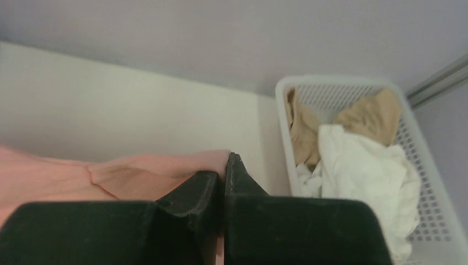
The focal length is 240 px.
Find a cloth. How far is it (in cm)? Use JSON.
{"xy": [366, 170], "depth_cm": 41.8}
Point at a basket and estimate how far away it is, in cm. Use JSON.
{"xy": [327, 92], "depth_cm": 45.4}
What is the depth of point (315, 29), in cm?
37.8
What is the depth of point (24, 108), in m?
0.43
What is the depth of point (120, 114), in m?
0.46
